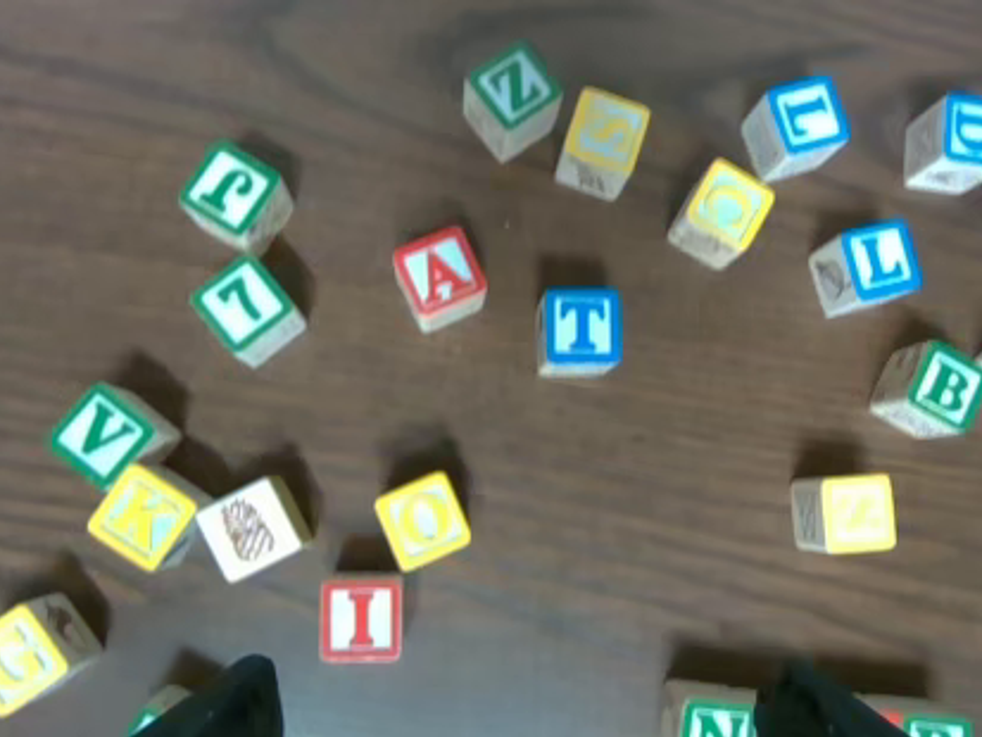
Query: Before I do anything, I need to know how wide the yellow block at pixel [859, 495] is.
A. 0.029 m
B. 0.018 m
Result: A.
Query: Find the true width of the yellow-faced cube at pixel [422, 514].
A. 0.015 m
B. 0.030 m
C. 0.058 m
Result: B.
